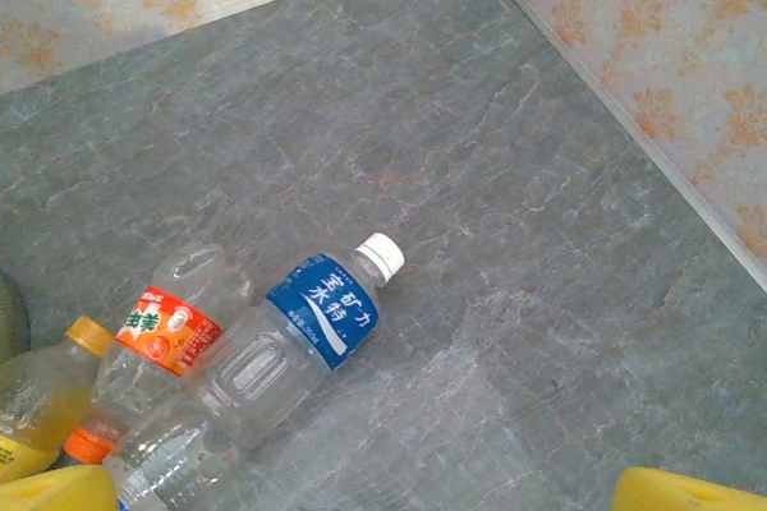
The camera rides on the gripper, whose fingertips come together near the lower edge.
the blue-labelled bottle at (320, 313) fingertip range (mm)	212
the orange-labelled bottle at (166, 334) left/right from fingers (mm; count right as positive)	-121
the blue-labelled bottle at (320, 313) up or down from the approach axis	down
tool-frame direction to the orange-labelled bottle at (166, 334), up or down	down
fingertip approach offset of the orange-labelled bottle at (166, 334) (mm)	199
